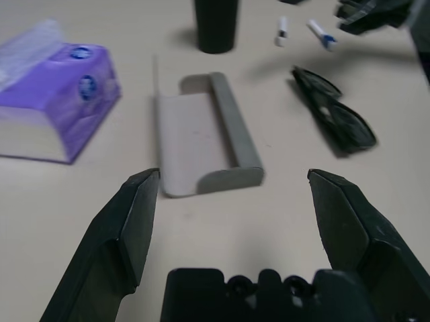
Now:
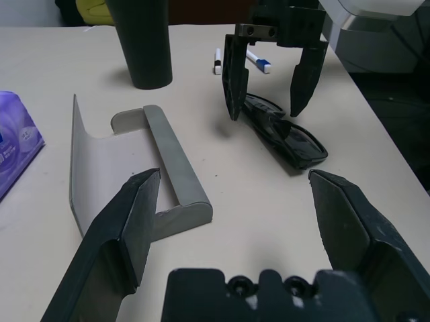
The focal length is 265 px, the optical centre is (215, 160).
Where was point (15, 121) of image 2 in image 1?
[103, 74]
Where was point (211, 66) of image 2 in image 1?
[273, 36]
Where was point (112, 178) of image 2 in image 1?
[178, 134]
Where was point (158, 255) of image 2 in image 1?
[215, 204]
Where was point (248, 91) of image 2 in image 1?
[307, 68]
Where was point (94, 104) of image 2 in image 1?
[162, 63]
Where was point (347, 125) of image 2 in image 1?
[405, 116]
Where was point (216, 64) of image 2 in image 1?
[279, 34]
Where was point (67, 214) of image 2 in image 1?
[142, 159]
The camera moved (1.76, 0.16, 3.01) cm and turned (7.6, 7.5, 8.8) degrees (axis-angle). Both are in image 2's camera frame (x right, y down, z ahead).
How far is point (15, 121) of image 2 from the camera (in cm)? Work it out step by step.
Same point in image 1: (103, 74)
Lens distortion: small
With the camera's turn undone = (103, 74) rotated by (-7.6, -7.5, -8.8) degrees = (54, 128)
Parallax in x = 54 - 15 = 39 px
Pixels from centre = 54 - 215 = -161 px
Depth = (focal length · move right - pixels from centre · move ahead) / parallax = (265 · 1.76 - (-161) · 3.01) / 39 = (466.4 - (-484.61)) / 39 = 951.01 / 39 = 24.4 cm
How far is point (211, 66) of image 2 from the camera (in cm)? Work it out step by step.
Same point in image 1: (273, 36)
Lens distortion: small
With the camera's turn undone = (273, 36) rotated by (-7.6, -7.5, -8.8) degrees = (220, 74)
Parallax in x = 220 - 211 = 9 px, too small to triangulate
Depth by eye ≈ 43.7 cm
